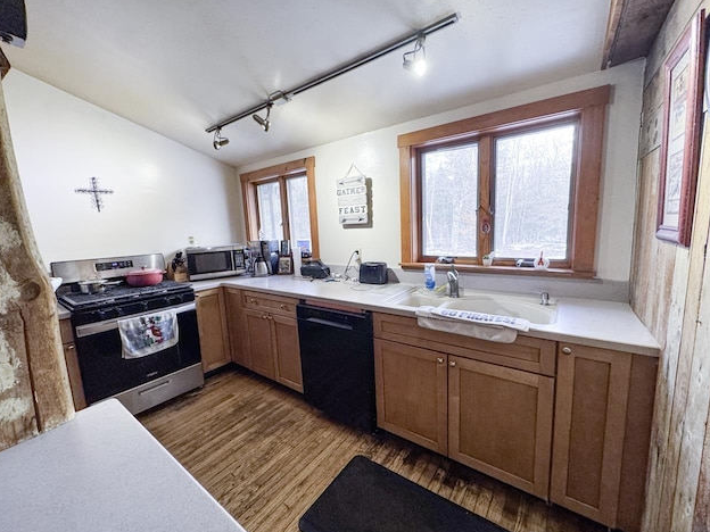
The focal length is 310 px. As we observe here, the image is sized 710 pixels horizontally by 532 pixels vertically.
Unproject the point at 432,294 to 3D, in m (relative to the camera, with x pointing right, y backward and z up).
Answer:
(0.52, -2.04, -0.19)

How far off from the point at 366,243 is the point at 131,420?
2024 millimetres

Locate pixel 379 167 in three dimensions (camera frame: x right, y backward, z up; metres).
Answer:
(0.19, -2.39, 0.77)

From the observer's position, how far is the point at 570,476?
1.32 metres

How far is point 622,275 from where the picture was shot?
5.24 ft

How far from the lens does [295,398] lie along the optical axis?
242 cm

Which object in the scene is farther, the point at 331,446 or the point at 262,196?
the point at 262,196

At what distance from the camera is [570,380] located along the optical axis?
127 centimetres

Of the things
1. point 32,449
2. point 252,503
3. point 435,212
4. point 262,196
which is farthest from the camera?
point 262,196

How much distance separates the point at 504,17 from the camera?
132 cm

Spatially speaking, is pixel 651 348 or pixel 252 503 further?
pixel 252 503

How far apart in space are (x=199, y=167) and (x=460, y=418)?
129 inches

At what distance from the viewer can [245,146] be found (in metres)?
2.96

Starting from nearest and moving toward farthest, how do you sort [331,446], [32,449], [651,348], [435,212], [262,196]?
[32,449], [651,348], [331,446], [435,212], [262,196]

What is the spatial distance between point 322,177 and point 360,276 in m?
0.99

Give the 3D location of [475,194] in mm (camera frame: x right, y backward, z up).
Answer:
(809, -2060, 478)

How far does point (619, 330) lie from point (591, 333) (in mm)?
136

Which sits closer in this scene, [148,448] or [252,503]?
[148,448]

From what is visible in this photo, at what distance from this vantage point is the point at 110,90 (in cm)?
231

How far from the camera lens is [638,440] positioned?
1.17 metres

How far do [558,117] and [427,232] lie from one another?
1022mm

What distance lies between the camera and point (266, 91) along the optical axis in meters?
2.06

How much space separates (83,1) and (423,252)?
2.36 metres
